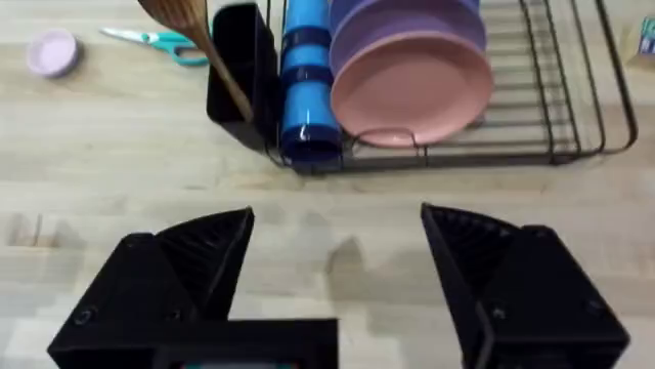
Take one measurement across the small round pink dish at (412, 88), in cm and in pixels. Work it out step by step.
True size ≈ 17.2 cm
Opposite edges: (333, 89), (492, 89)
Size in the image = 492 - 333 = 159 px
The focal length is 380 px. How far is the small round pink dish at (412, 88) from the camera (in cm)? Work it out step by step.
Depth = focal length × true size / size in the image = 380 × 17.2 / 159 = 41.1 cm
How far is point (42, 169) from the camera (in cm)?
54.1
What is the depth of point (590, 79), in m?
0.513
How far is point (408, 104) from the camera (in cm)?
44.9
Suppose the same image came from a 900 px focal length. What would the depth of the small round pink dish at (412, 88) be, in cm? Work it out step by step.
Depth = focal length × true size / size in the image = 900 × 17.2 / 159 = 97.4 cm
